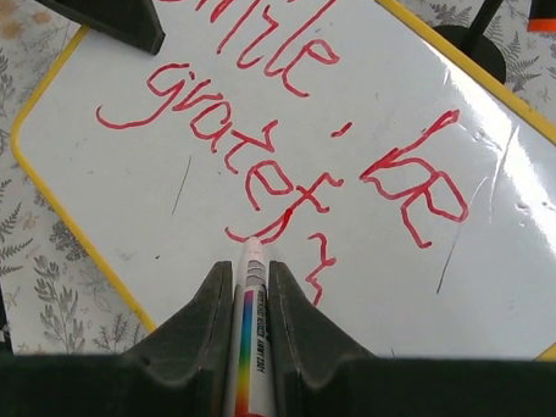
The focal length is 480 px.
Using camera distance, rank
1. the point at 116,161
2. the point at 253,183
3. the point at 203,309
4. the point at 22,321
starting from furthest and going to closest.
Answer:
the point at 22,321
the point at 116,161
the point at 253,183
the point at 203,309

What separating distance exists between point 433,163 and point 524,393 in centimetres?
19.4

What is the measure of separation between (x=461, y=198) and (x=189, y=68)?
0.154 m

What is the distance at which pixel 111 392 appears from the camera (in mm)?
36

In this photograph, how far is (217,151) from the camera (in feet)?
0.822

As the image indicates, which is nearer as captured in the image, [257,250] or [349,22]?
[257,250]

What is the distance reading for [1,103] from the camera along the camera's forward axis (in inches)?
19.96

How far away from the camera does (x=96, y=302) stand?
427 mm

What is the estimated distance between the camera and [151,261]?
258 millimetres

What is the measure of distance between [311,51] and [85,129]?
0.139 m

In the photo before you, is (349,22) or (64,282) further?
(64,282)

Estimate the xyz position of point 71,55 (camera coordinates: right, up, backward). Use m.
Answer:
(-0.125, 0.093, -0.283)

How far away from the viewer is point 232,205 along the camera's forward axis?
9.69 inches

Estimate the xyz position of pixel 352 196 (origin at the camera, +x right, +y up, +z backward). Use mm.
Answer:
(35, 5, -228)

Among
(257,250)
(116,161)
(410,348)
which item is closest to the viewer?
(257,250)

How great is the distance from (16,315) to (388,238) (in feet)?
1.165

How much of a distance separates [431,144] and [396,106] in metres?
0.024

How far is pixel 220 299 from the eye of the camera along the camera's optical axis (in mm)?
109

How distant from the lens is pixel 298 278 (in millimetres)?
232

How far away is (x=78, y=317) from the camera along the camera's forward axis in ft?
1.381

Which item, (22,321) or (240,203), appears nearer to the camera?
(240,203)

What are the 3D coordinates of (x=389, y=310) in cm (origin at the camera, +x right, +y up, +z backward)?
(5.0, -4.6, -21.8)

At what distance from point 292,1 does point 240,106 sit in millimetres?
58
